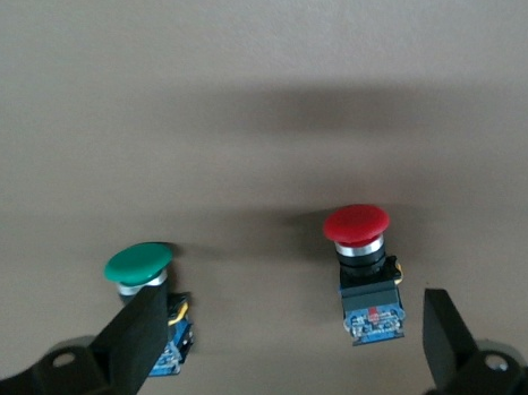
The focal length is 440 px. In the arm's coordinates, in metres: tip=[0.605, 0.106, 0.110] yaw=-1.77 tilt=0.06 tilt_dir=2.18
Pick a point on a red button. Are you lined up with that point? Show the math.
Red button: at (362, 265)
Spot straight below the gripper: (316, 206)
Error right in the image ≈ 0.028 m
Error up in the image ≈ -0.025 m
Image right, in the arm's axes = (cos(yaw), sin(yaw)) = (cos(-1.77), sin(-1.77)) = (-0.198, -0.980)
Image up, in the arm's axes = (-sin(yaw), cos(yaw)) = (0.980, -0.198)
Move = error right × image right + error up × image up = 0.028 × (-0.198, -0.980) + (-0.025) × (0.980, -0.198) = (-0.030, -0.022) m
Target = tip + move = (0.605, 0.106) + (-0.030, -0.022) = (0.575, 0.084) m
Distance to move = √((-0.030)² + (-0.022)²) = 0.037 m
Lined up (within 0.02 m)? 0.037 ≥ 0.02, so no
